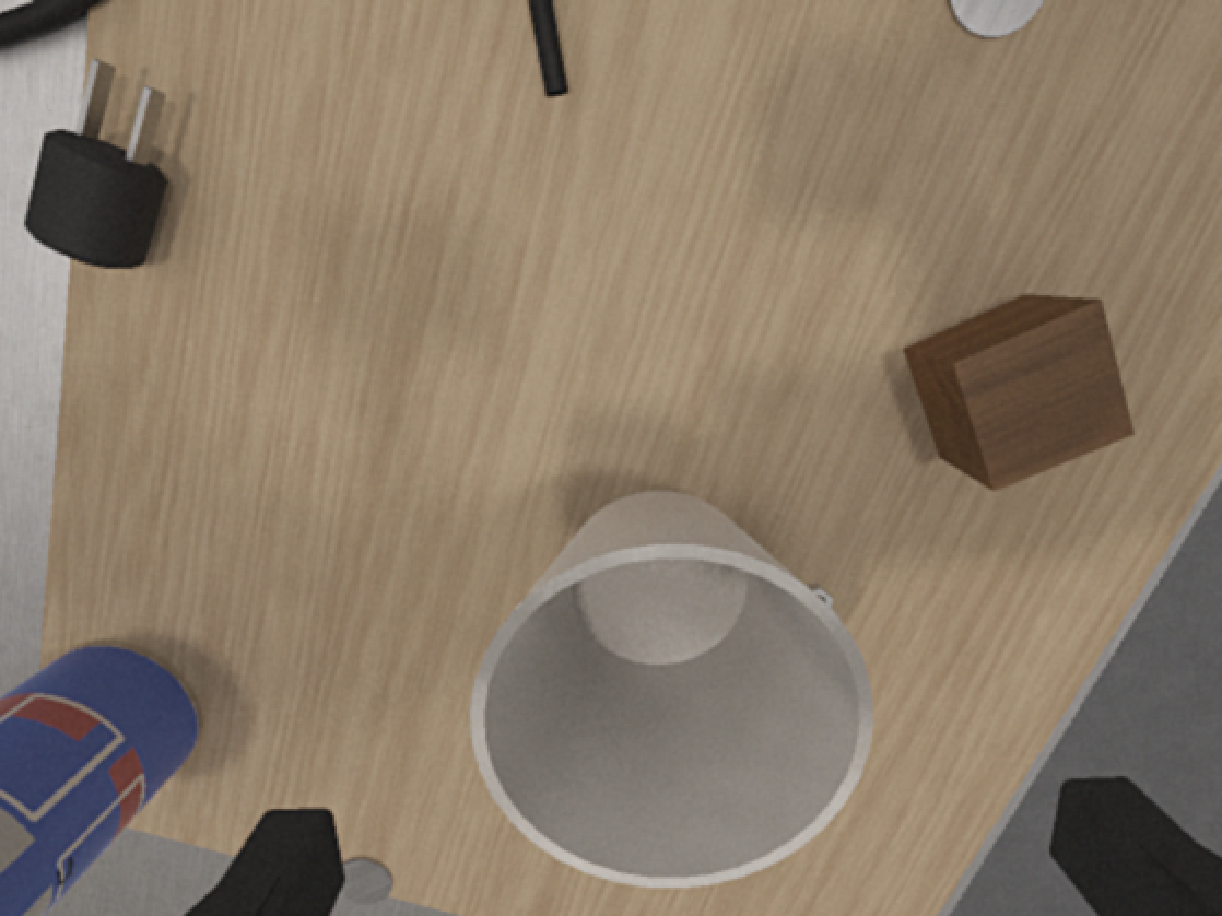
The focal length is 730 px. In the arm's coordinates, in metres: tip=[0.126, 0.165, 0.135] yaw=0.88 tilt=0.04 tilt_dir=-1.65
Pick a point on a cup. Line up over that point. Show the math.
Cup: pixel (670, 702)
Going straight down, the gripper lands at: (662, 525)
Offset right in the picture ≈ 0.001 m
Offset up in the picture ≈ -0.051 m
Picture right, in the arm's axes = (cos(yaw), sin(yaw)) = (cos(0.88), sin(0.88)) = (0.637, 0.771)
Picture up, in the arm's axes = (-sin(yaw), cos(yaw)) = (-0.771, 0.637)
Move = offset right * picture right + offset up * picture up = 0.001 * (0.637, 0.771) + (-0.051) * (-0.771, 0.637) = (0.040, -0.032) m
Target = tip + move = (0.126, 0.165) + (0.040, -0.032) = (0.166, 0.133) m
Distance to move = sqrt(0.040^2 + (-0.032)^2) = 0.051 m
Lined up already (within 0.02 m)? 0.051 >= 0.02, so no
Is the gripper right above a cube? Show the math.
Cube: pixel (1021, 388)
Going straight down, the gripper lands at: (662, 525)
Offset right in the picture ≈ 0.087 m
Offset up in the picture ≈ 0.044 m
Picture right, in the arm's axes = (cos(yaw), sin(yaw)) = (cos(0.88), sin(0.88)) = (0.637, 0.771)
Picture up, in the arm's axes = (-sin(yaw), cos(yaw)) = (-0.771, 0.637)
Move = offset right * picture right + offset up * picture up = 0.087 * (0.637, 0.771) + 0.044 * (-0.771, 0.637) = (0.021, 0.095) m
Target = tip + move = (0.126, 0.165) + (0.021, 0.095) = (0.147, 0.260) m
Distance to move = sqrt(0.021^2 + 0.095^2) = 0.097 m
Lined up (within 0.02 m)? 0.097 >= 0.02, so no
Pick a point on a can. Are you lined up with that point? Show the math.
Can: pixel (33, 807)
Going straight down, the gripper lands at: (662, 525)
Offset right in the picture ≈ -0.162 m
Offset up in the picture ≈ -0.050 m
Picture right, in the arm's axes = (cos(yaw), sin(yaw)) = (cos(0.88), sin(0.88)) = (0.637, 0.771)
Picture up, in the arm's axes = (-sin(yaw), cos(yaw)) = (-0.771, 0.637)
Move = offset right * picture right + offset up * picture up = -0.162 * (0.637, 0.771) + (-0.050) * (-0.771, 0.637) = (-0.065, -0.157) m
Target = tip + move = (0.126, 0.165) + (-0.065, -0.157) = (0.061, 0.008) m
Distance to move = sqrt((-0.065)^2 + (-0.157)^2) = 0.170 m
Lined up (within 0.02 m)? 0.170 >= 0.02, so no
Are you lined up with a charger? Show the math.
Charger: pixel (99, 184)
Going straight down, the gripper lands at: (662, 525)
Offset right in the picture ≈ -0.134 m
Offset up in the picture ≈ 0.097 m
Picture right, in the arm's axes = (cos(yaw), sin(yaw)) = (cos(0.88), sin(0.88)) = (0.637, 0.771)
Picture up, in the arm's axes = (-sin(yaw), cos(yaw)) = (-0.771, 0.637)
Move = offset right * picture right + offset up * picture up = -0.134 * (0.637, 0.771) + 0.097 * (-0.771, 0.637) = (-0.160, -0.042) m
Target = tip + move = (0.126, 0.165) + (-0.160, -0.042) = (-0.034, 0.123) m
Distance to move = sqrt((-0.160)^2 + (-0.042)^2) = 0.165 m
Lined up (within 0.02 m)? 0.165 >= 0.02, so no
